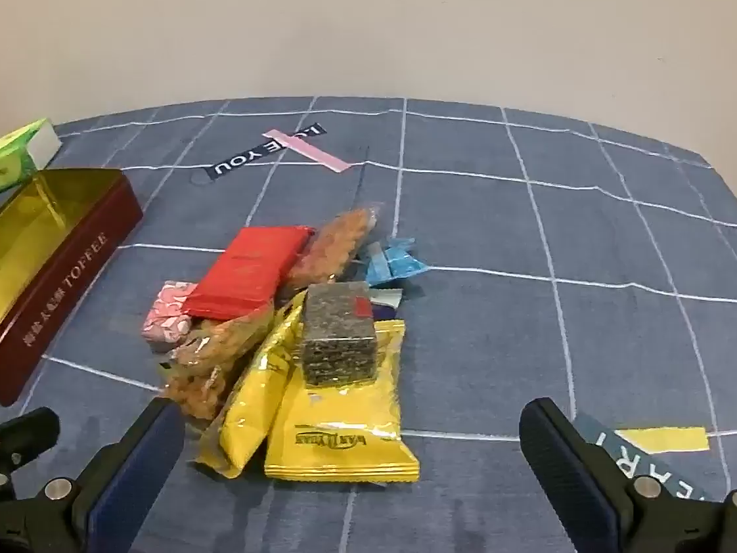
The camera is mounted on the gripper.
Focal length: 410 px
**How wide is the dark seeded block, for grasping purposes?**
roughly 1.3 inches

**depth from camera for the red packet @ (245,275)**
That's 10.4 inches.

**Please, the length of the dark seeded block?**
Somewhere around 2.2 inches.

